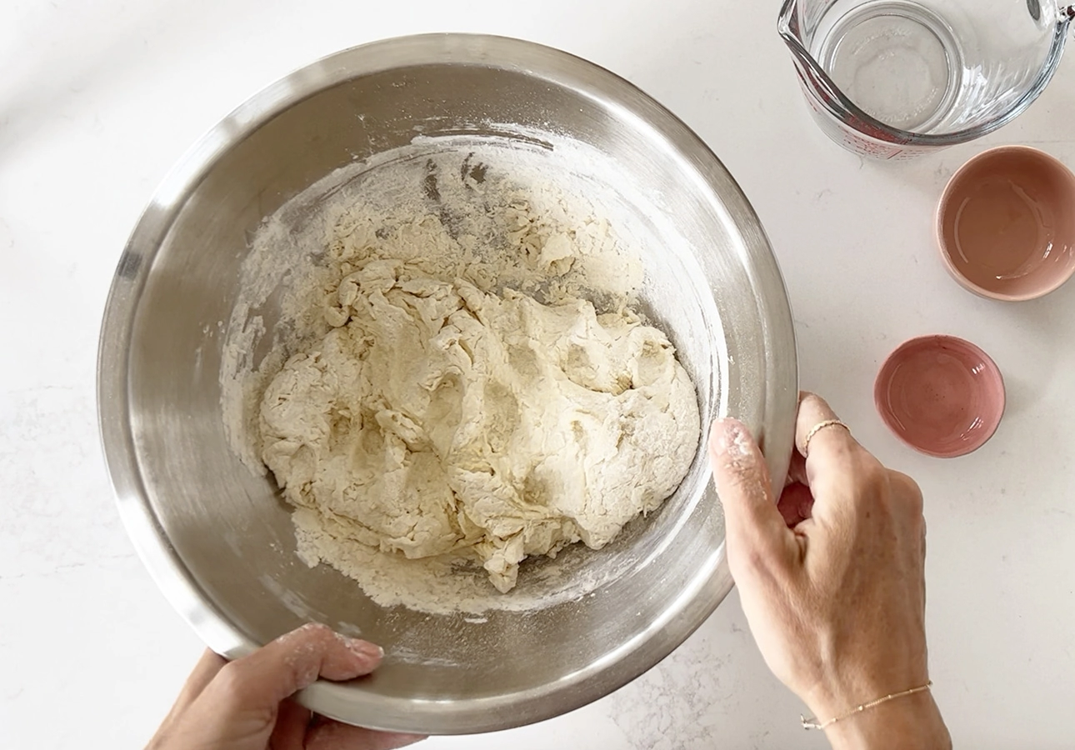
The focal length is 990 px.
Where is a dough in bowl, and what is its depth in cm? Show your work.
Location: (477, 420)
Edges: (262, 411), (697, 430)
Span in the image = √((697 - 262)² + (430 - 411)²) = 435 px
Physical span ≈ 20.6 cm
Distance from the camera = focal length · physical span / span in the image = 990 · 20.6 / 435 = 46.9 cm
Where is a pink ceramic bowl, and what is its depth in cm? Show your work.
Location: (941, 396)
Edges: (879, 372), (1000, 418)
Span in the image = √((1000 - 879)² + (418 - 372)²) = 129 px
Physical span ≈ 6.3 cm
Distance from the camera = focal length · physical span / span in the image = 990 · 6.3 / 129 = 48.3 cm
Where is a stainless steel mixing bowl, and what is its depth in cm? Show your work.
Location: (243, 507)
Edges: (178, 609), (694, 137)
Span in the image = √((694 - 178)² + (609 - 137)²) = 699 px
Physical span ≈ 29.3 cm
Distance from the camera = focal length · physical span / span in the image = 990 · 29.3 / 699 = 41.5 cm
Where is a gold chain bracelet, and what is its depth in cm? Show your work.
Location: (860, 708)
Edges: (803, 727), (932, 683)
Span in the image = √((932 - 803)² + (727 - 683)²) = 136 px
Physical span ≈ 5.5 cm
Distance from the camera = focal length · physical span / span in the image = 990 · 5.5 / 136 = 40.0 cm
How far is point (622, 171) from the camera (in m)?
0.427
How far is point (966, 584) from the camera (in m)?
0.486
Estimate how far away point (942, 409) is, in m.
0.488
